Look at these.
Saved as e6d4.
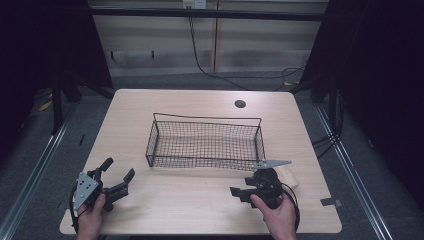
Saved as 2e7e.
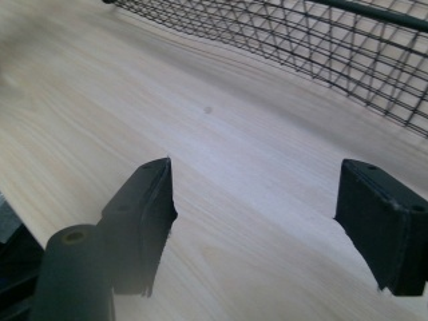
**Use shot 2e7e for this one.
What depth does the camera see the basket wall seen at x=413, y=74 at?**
approximately 17.7 centimeters

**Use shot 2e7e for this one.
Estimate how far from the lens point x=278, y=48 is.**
approximately 21.7 centimeters

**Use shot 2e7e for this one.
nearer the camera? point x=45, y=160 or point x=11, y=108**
point x=45, y=160

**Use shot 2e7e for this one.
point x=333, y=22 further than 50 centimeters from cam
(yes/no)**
no

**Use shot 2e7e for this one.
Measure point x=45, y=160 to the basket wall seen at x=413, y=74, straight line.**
approximately 28.6 centimeters

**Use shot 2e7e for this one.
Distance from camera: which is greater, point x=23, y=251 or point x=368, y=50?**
point x=23, y=251

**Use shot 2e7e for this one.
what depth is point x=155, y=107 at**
approximately 23.7 centimeters

